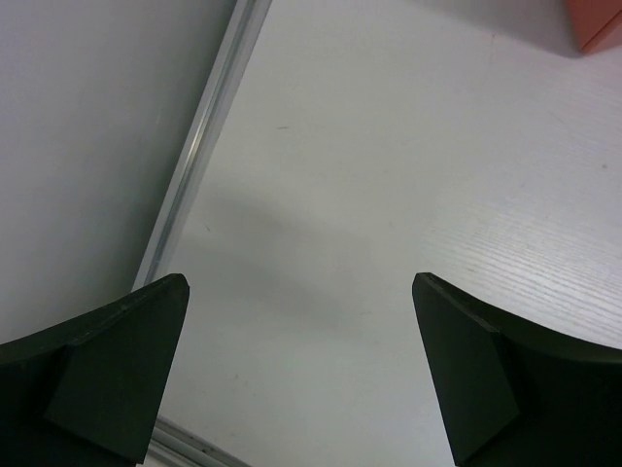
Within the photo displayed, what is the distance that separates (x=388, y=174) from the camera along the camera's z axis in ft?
0.964

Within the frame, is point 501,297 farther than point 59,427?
Yes

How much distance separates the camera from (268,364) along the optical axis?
31.0 centimetres

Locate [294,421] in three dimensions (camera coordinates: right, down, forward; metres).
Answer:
(-0.015, 0.147, 0.304)

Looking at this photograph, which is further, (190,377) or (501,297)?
(190,377)

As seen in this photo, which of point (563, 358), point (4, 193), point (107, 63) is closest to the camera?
point (563, 358)

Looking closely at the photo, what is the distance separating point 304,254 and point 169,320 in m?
0.179

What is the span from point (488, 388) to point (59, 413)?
9.3cm

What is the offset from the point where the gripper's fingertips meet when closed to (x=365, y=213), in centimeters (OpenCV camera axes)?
(4.6, -3.6, 14.7)

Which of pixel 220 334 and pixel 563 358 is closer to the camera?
pixel 563 358

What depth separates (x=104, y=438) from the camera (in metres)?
0.092

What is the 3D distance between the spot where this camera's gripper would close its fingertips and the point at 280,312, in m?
0.167

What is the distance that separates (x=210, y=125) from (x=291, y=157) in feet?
0.265

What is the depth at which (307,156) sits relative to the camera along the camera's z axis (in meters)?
0.307

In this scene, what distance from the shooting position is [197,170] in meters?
0.331

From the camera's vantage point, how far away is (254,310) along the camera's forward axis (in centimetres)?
31.3

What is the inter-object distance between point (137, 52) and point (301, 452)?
366 millimetres

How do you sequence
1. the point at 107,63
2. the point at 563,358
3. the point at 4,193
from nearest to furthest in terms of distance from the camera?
the point at 563,358
the point at 4,193
the point at 107,63

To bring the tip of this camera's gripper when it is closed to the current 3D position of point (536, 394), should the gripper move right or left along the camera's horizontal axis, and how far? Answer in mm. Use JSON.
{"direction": "right", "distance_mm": 46}

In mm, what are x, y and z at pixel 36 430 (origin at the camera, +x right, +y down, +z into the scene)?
(-52, 36, 70)

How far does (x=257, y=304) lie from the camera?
31.3 cm

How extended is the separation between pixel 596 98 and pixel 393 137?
0.143 metres

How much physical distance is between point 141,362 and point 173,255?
0.767 ft

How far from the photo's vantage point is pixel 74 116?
0.979ft

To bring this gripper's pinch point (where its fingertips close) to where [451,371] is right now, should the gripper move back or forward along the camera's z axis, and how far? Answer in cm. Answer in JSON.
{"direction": "back", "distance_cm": 3.9}

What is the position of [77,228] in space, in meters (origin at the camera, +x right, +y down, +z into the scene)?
(-0.217, -0.010, 0.345)

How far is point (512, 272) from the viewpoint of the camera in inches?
10.79
